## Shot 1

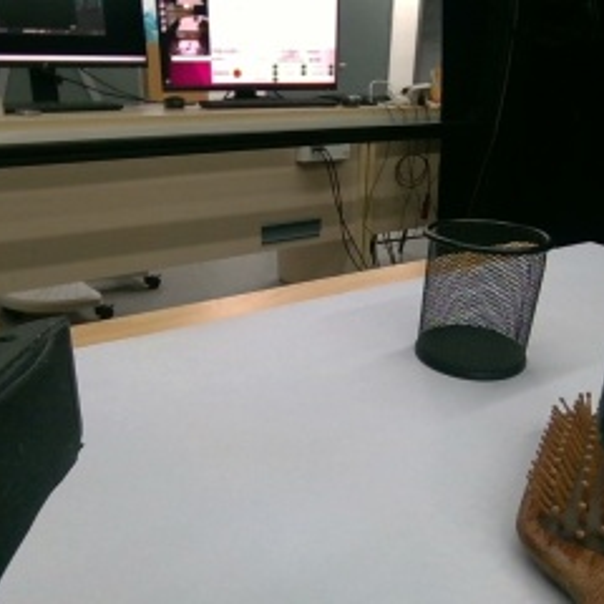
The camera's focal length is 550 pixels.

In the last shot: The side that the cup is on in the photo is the right.
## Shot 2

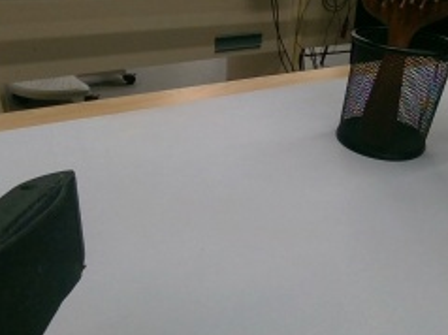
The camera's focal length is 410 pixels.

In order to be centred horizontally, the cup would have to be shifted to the left.
